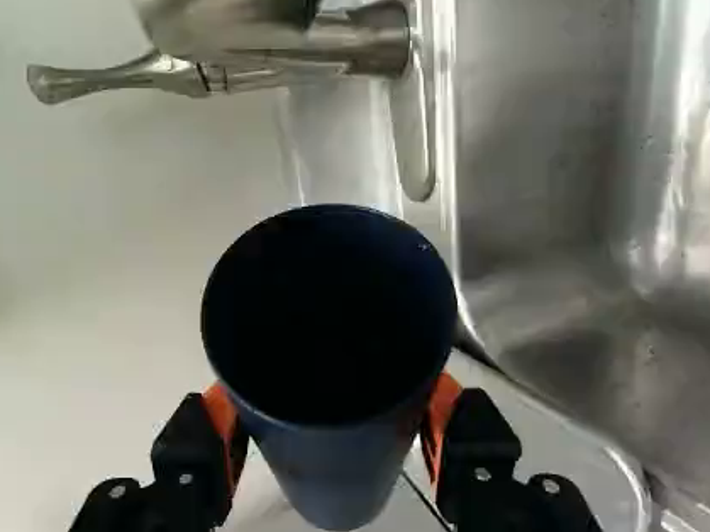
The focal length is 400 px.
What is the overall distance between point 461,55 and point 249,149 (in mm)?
216

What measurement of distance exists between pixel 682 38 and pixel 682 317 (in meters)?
0.229

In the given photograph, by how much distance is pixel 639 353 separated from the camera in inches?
12.91

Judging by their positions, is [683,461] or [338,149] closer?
[683,461]

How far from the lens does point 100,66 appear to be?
35.4 centimetres

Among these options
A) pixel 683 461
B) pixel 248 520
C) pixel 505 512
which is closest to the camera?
pixel 505 512

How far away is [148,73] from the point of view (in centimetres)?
28.2

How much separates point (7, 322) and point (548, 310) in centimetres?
50.3

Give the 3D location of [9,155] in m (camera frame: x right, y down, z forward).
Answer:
(-0.298, -0.095, 0.337)

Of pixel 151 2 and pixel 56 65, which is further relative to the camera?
pixel 56 65

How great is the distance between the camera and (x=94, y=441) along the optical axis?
41.6 centimetres

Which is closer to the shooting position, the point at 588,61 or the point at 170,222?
the point at 588,61

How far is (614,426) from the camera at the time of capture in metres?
0.264

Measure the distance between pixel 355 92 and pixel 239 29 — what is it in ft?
1.019

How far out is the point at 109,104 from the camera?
361 mm

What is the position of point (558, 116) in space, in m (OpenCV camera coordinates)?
(0.169, -0.124, 0.360)

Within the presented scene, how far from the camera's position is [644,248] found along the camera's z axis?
0.393 metres

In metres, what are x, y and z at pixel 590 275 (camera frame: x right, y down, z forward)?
(0.221, 0.010, 0.396)

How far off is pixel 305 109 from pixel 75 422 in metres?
0.408

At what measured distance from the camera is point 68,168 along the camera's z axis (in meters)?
0.358

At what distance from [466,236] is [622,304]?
162 millimetres

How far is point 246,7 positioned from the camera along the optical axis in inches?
4.80

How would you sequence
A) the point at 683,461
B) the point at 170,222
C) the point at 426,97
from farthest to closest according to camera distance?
the point at 170,222, the point at 426,97, the point at 683,461
